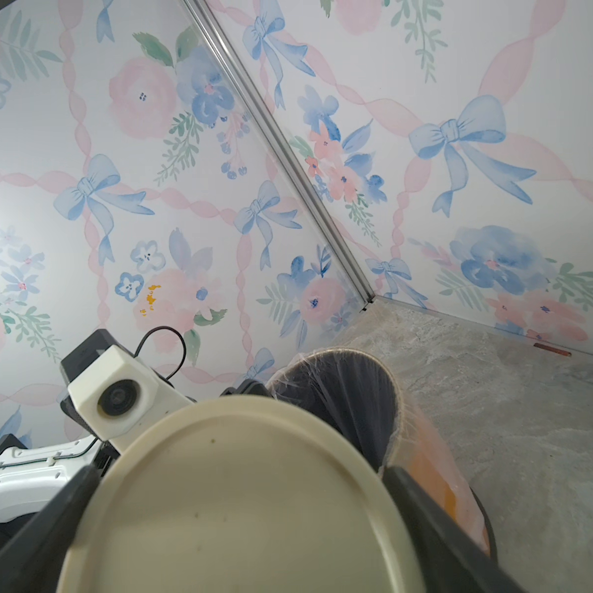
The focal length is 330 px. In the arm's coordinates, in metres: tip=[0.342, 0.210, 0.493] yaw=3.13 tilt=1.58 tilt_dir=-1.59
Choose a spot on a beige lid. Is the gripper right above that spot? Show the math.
Beige lid: at (302, 505)
Spot straight below the gripper: (253, 486)
Gap right in the picture ≈ 0.014 m
Gap up in the picture ≈ -0.010 m
Picture right, in the arm's axes = (cos(yaw), sin(yaw)) = (cos(3.13), sin(3.13)) = (-1.000, 0.012)
Picture up, in the arm's axes = (-sin(yaw), cos(yaw)) = (-0.012, -1.000)
Move = gap right * picture right + gap up * picture up = 0.014 * (-1.000, 0.012) + (-0.010) * (-0.012, -1.000) = (-0.014, 0.010) m
New position = tip + move = (0.342, 0.210) + (-0.014, 0.010) = (0.328, 0.220) m
Distance to move = sqrt((-0.014)^2 + 0.010^2) = 0.017 m
Lined up (within 0.02 m)? 0.017 < 0.02, so yes
